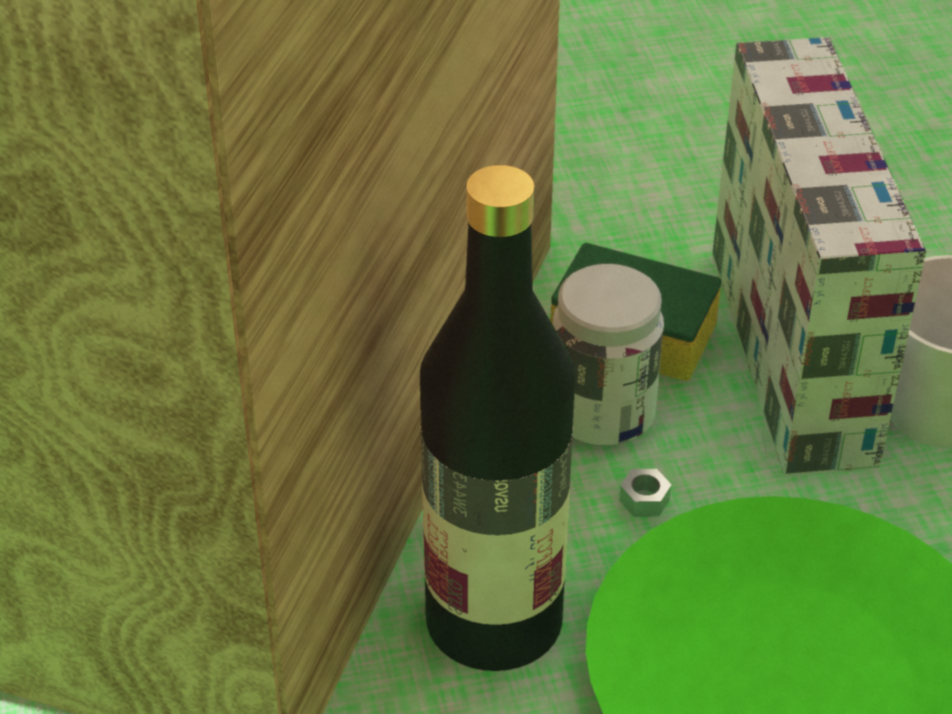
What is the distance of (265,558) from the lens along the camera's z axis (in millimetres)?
860

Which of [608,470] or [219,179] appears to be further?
[608,470]

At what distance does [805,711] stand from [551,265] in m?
0.386

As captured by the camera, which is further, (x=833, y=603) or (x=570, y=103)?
(x=570, y=103)

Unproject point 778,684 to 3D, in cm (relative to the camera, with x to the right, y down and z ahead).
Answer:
(16.1, 17.5, 101.0)

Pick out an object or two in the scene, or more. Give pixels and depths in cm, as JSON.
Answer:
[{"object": "nut", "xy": [647, 483], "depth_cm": 111.4}, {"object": "box", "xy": [813, 256], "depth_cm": 102.0}]

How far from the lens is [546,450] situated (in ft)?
3.005

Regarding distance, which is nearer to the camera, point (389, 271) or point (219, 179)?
point (219, 179)

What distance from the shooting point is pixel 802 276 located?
104.6 cm

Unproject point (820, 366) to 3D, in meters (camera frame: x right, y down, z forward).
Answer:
(0.194, 0.005, 1.066)

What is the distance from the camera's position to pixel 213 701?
37.33 inches

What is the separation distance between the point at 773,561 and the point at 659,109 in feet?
1.463

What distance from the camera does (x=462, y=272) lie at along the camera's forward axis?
42.22 inches

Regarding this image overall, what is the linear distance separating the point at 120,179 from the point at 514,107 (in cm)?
41.5

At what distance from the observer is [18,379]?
82.8 centimetres

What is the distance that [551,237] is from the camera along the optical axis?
4.227 ft

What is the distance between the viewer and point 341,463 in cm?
93.1

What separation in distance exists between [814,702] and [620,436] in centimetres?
21.0
